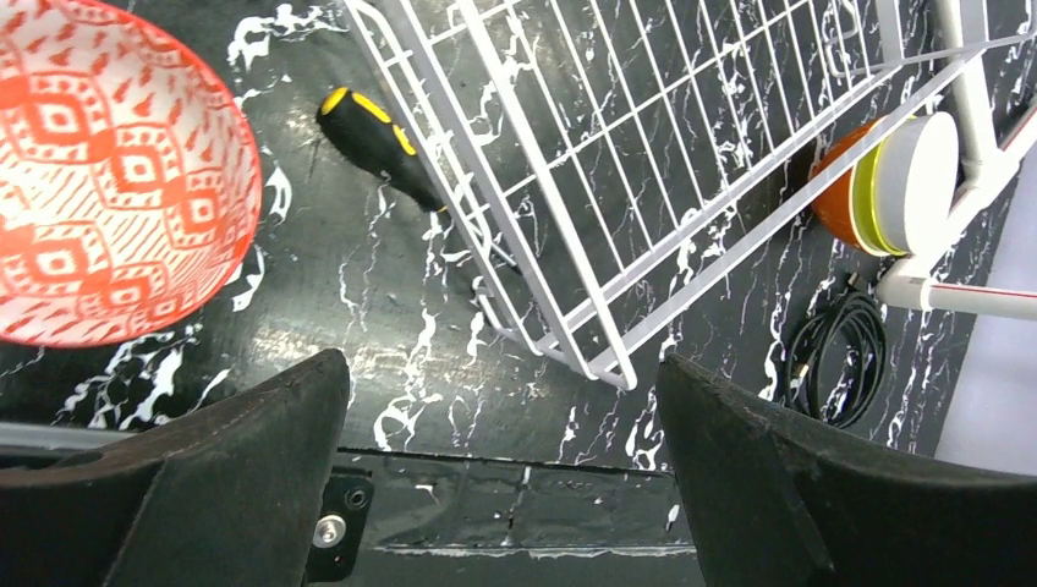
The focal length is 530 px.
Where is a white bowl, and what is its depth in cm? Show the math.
Pixel: (916, 170)
Edges: (913, 252), (919, 118)
Apparent span = √((919 − 913)² + (252 − 118)²) = 134 px
Physical span ≈ 10.2 cm
Depth = focal length × physical span ÷ apparent span = 530 × 10.2 ÷ 134 = 40.3 cm
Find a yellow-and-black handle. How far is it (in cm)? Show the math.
Pixel: (365, 135)
Edges: (328, 97), (442, 211)
Apparent span = √((442 − 328)² + (211 − 97)²) = 161 px
Physical span ≈ 8.8 cm
Depth = focal length × physical span ÷ apparent span = 530 × 8.8 ÷ 161 = 29.0 cm
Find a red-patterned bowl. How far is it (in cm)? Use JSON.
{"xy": [131, 176], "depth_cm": 22.1}
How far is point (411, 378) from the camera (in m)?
0.329
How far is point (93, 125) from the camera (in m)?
0.211
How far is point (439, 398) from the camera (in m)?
0.340
